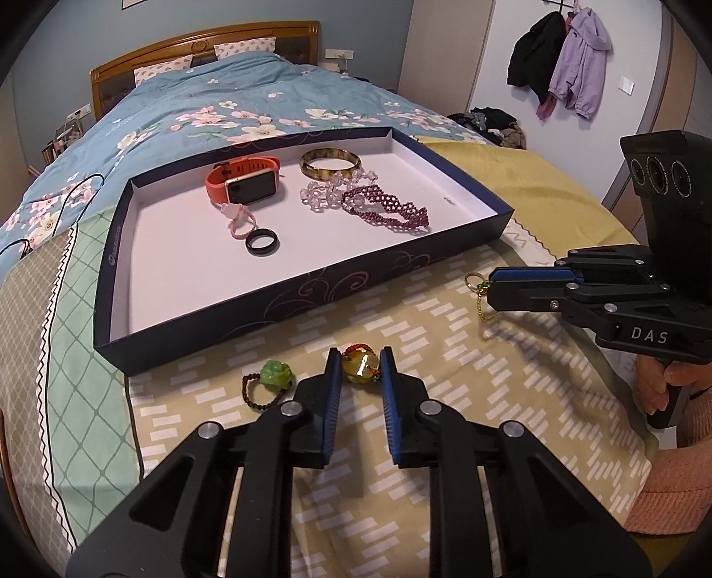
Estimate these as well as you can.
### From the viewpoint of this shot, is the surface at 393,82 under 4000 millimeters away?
yes

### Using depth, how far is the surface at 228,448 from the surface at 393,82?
2889 millimeters

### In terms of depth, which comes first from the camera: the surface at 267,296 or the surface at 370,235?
the surface at 267,296

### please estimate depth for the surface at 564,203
313 millimeters

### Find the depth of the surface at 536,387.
131 millimeters

